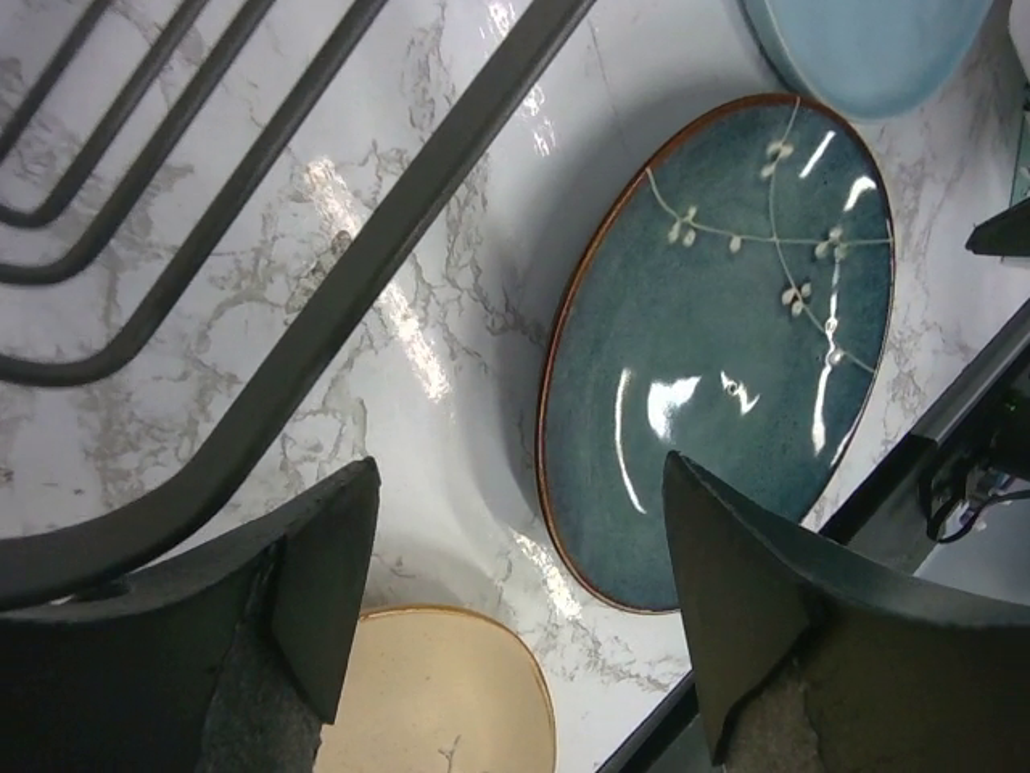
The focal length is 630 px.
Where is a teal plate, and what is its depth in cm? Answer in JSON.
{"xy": [720, 329], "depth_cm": 26.6}
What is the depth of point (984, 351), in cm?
46.8
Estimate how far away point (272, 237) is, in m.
0.163
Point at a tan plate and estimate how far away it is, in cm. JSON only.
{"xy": [444, 691], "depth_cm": 23.2}
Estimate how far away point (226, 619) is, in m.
0.073
